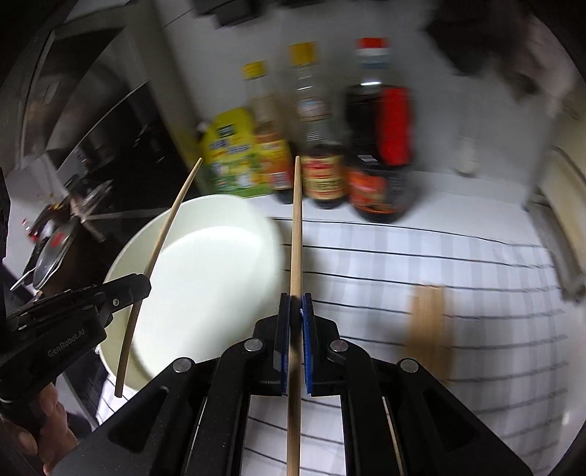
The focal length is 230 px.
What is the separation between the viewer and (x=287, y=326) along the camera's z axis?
92 millimetres

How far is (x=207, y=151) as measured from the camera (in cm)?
39.9

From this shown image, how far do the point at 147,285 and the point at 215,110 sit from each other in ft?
1.173

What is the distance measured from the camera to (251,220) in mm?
304

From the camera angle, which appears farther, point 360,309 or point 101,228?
point 101,228

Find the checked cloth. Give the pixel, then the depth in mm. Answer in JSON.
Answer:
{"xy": [476, 264], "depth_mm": 230}

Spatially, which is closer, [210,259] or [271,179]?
[210,259]

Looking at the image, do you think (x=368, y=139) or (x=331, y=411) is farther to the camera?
(x=368, y=139)

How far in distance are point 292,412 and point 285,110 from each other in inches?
13.52

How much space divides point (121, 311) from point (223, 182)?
314 mm

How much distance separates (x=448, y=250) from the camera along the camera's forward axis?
0.820ft

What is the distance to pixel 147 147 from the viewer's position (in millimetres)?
347

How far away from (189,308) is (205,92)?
375 millimetres

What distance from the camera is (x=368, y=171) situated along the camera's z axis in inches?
10.35

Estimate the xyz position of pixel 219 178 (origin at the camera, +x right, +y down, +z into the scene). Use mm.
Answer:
(-153, -147, 427)

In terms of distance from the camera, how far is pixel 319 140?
0.284 metres

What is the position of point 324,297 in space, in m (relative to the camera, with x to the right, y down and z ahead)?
(0.037, 0.058, 0.269)

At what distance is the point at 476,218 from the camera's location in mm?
289
